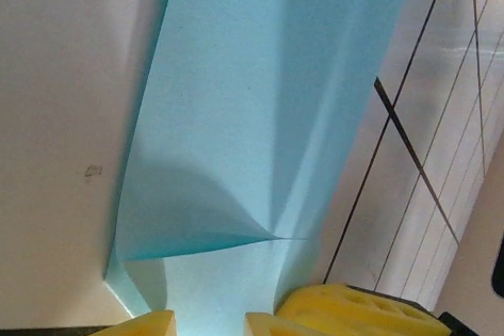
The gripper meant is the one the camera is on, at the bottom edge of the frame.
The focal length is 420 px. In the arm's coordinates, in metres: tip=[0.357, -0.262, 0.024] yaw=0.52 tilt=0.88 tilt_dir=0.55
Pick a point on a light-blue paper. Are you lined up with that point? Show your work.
Light-blue paper: pixel (282, 9)
Where the gripper would land if lowered straight down: (166, 305)
Offset right in the image ≈ 0.043 m
Offset up in the image ≈ 0.064 m
Image right, in the arm's axes = (cos(yaw), sin(yaw)) = (cos(0.52), sin(0.52)) = (0.868, 0.497)
Image up, in the arm's axes = (-sin(yaw), cos(yaw)) = (-0.497, 0.868)
Move = offset right × image right + offset up × image up = 0.043 × (0.868, 0.497) + 0.064 × (-0.497, 0.868) = (0.006, 0.077) m
New position = tip + move = (0.357, -0.262) + (0.006, 0.077) = (0.363, -0.185) m
Length of the move = √(0.006² + 0.077²) = 0.077 m
Lined up (within 0.02 m)? 0.077 ≥ 0.02, so no
